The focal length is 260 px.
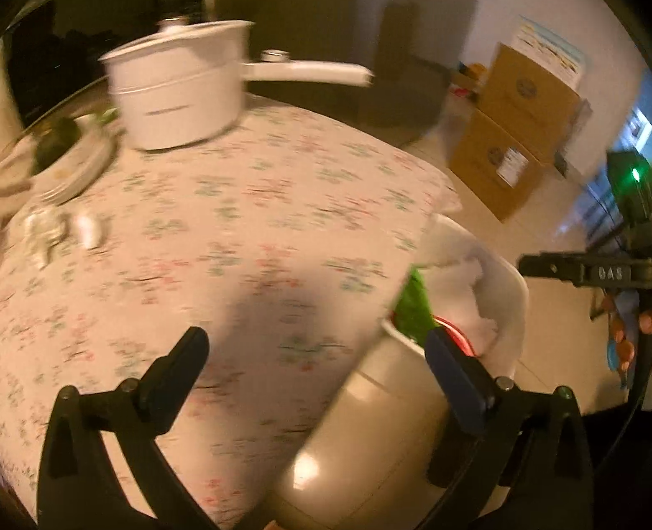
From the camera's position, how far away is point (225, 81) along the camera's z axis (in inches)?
10.73

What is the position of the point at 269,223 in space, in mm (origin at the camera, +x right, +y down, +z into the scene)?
(-59, -43, 259)

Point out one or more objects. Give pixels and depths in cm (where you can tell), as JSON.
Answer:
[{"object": "floral tablecloth", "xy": [242, 229], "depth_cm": 24.9}, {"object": "glass bowl", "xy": [59, 161]}, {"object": "bin", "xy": [510, 295], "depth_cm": 35.4}, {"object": "green wrapper", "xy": [414, 308], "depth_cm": 31.0}]

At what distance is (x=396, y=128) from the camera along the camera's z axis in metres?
0.72

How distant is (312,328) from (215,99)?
32.5 centimetres

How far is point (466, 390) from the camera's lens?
0.07 meters

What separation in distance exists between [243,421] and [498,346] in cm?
36.7

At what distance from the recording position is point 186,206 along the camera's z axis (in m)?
0.26

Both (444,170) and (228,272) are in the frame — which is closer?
(228,272)

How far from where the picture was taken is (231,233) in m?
0.25

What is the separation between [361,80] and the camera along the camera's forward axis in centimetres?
35.2

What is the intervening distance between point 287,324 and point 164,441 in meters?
0.15

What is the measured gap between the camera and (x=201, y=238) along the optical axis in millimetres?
237

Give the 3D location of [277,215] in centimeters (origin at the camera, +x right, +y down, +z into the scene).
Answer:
(-5.1, -5.3, 26.6)

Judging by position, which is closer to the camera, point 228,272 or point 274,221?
point 228,272

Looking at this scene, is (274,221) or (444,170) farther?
(444,170)

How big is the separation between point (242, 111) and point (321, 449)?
629 millimetres

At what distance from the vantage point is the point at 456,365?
0.262 feet
